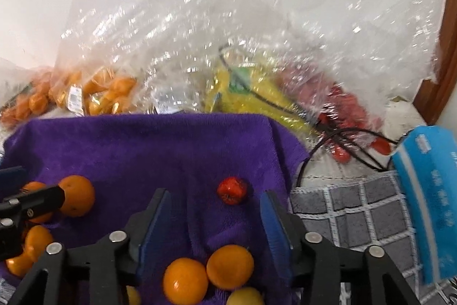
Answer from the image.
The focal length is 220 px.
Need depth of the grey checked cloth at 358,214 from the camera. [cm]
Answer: approx. 17.2 centimetres
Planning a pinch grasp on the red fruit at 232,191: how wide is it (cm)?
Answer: approx. 2.5 centimetres
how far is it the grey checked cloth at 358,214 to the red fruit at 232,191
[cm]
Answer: approx. 12.7 centimetres
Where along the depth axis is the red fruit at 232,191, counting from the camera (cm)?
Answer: approx. 18.6 centimetres
